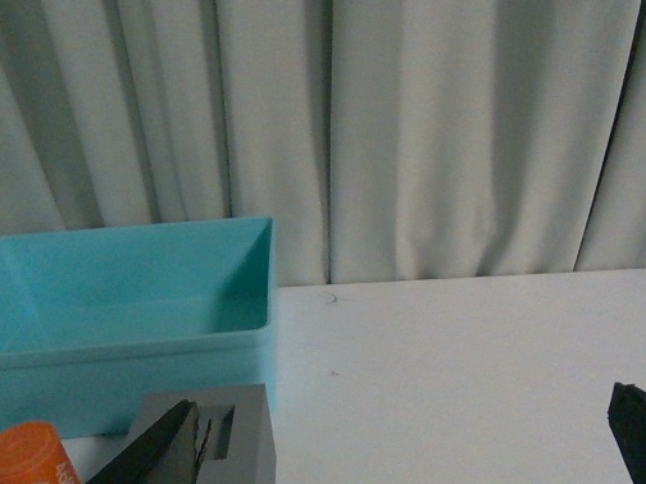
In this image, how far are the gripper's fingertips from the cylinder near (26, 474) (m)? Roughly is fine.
The straight-line distance between the gripper tips and the cylinder near (26, 474) is 0.32 m.
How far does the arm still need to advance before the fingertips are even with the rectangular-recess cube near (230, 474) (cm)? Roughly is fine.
The remaining forward travel before the fingers are even with the rectangular-recess cube near (230, 474) is 14 cm.
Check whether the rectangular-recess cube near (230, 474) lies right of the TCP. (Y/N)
N
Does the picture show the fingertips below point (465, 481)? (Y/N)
N.
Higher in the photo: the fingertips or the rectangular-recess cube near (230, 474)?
The fingertips are higher in the photo.
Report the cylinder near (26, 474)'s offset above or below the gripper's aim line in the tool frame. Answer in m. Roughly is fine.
For the arm to point straight at the cylinder near (26, 474), its up/down shift in the gripper's own frame is 0.19 m down.
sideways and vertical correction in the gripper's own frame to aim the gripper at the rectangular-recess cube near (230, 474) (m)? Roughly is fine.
The in-plane displacement from the gripper axis to the rectangular-recess cube near (230, 474) amounts to 0.08 m to the left and 0.18 m down.
